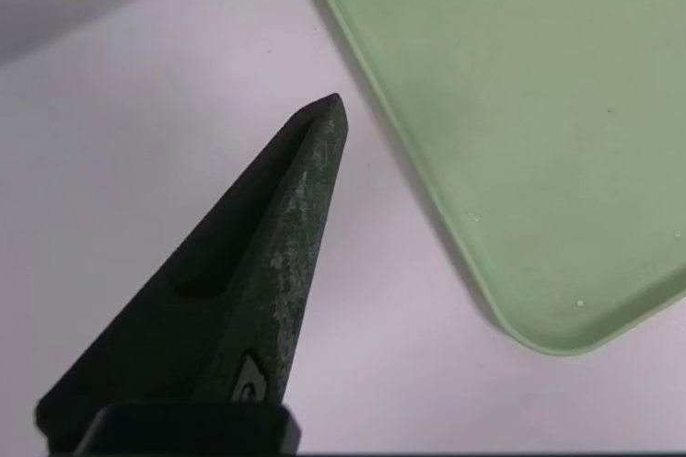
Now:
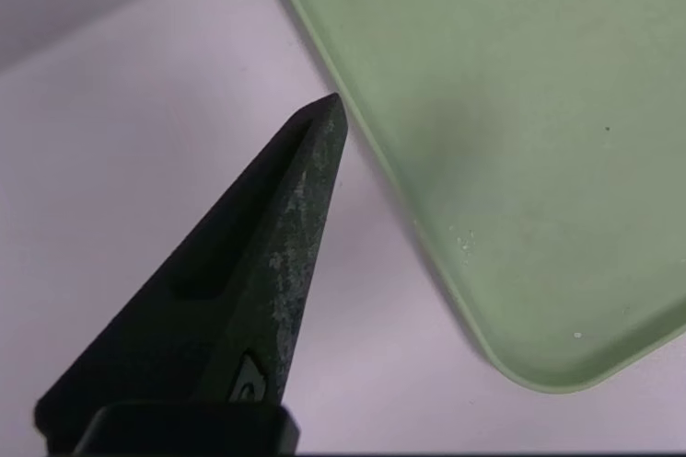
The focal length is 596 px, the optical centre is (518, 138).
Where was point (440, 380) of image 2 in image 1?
[452, 344]
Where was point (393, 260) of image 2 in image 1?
[410, 232]
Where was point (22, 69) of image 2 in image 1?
[58, 47]
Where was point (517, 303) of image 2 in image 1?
[524, 273]
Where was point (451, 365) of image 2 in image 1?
[463, 330]
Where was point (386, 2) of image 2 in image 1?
out of view
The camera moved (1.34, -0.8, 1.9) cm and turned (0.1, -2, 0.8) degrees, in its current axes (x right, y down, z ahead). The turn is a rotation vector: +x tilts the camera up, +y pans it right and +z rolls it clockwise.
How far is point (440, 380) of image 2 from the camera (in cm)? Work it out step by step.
Same point in image 1: (452, 344)
Lens distortion: small
Corrected for the turn = (452, 344) rotated by (-0.1, 2, -0.8) degrees = (476, 345)
Disparity in x = 476 - 440 = 36 px
Pixels from centre = 476 - 518 = -42 px
Depth = (focal length * move right - pixels from centre * move ahead) / disparity = (596 * 1.34 - (-42) * 1.9) / 36 = (798.64 - (-79.8)) / 36 = 878.44 / 36 = 24.4 cm
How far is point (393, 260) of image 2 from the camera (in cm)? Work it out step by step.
Same point in image 1: (410, 232)
Lens distortion: small
Corrected for the turn = (410, 232) rotated by (-0.1, 2, -0.8) degrees = (433, 234)
Disparity in x = 433 - 393 = 40 px
Pixels from centre = 433 - 518 = -85 px
Depth = (focal length * move right - pixels from centre * move ahead) / disparity = (596 * 1.34 - (-85) * 1.9) / 40 = (798.64 - (-161.5)) / 40 = 960.14 / 40 = 24.0 cm
